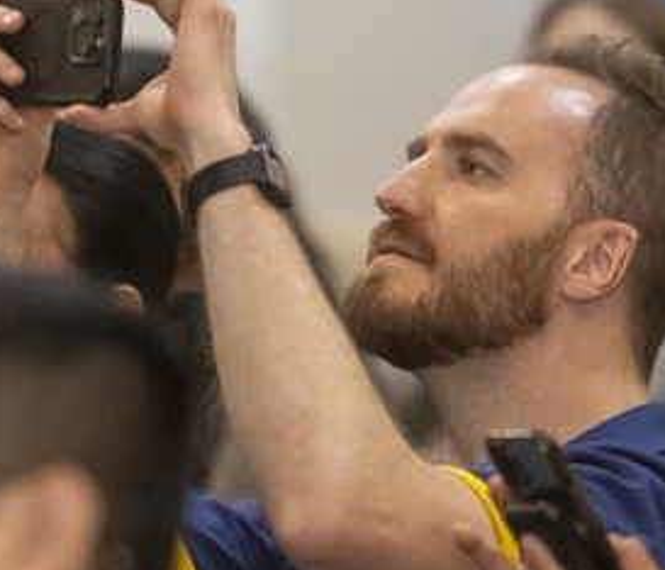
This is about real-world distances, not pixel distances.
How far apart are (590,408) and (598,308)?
0.29 ft

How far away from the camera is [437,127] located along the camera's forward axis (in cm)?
456

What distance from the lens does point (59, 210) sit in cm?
480

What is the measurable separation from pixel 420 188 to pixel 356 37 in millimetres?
6328

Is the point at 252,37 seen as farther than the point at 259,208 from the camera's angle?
Yes

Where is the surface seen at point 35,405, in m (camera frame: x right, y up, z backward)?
(-0.15, -0.06, -2.99)

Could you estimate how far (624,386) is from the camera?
447cm

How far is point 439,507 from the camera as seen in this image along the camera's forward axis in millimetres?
3946

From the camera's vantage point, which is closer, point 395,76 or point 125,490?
point 125,490

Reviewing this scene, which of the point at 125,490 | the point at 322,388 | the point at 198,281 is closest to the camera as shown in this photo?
the point at 125,490

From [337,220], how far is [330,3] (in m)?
0.65

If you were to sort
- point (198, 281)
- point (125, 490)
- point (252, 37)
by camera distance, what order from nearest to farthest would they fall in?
point (125, 490) → point (198, 281) → point (252, 37)

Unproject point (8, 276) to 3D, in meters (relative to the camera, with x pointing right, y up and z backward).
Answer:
(-0.17, 0.00, -3.07)

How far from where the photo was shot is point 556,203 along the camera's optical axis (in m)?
4.44

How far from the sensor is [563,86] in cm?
458

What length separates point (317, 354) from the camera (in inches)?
155

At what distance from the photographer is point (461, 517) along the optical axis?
13.0 feet

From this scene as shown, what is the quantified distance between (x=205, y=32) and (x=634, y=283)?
52cm

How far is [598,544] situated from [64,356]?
25.0 inches

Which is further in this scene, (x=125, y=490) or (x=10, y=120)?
(x=10, y=120)

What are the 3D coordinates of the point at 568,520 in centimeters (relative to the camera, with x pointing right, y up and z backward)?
(14, -14, -360)

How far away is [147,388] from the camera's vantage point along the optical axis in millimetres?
3102

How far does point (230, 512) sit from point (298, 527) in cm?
86
